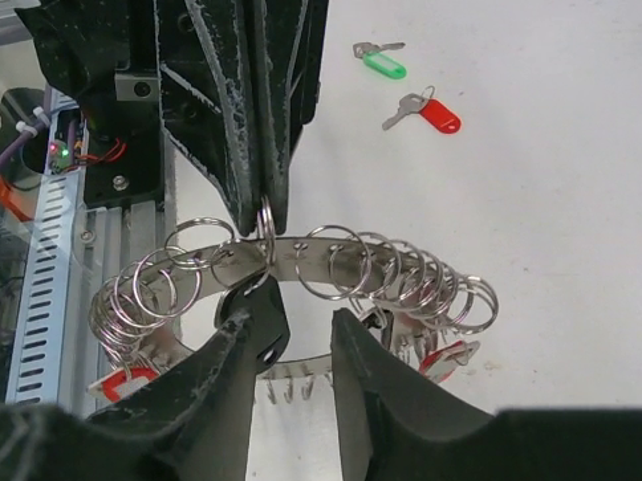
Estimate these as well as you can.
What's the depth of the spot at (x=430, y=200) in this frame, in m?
The spot at (x=430, y=200) sits about 0.420 m away.
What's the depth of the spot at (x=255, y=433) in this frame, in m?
The spot at (x=255, y=433) sits about 0.322 m away.
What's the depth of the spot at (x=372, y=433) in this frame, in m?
The spot at (x=372, y=433) sits about 0.071 m away.
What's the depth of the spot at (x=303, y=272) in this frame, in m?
The spot at (x=303, y=272) sits about 0.159 m away.
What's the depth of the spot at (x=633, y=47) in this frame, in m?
The spot at (x=633, y=47) sits about 0.511 m away.
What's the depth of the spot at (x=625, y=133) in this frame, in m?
The spot at (x=625, y=133) sits about 0.448 m away.
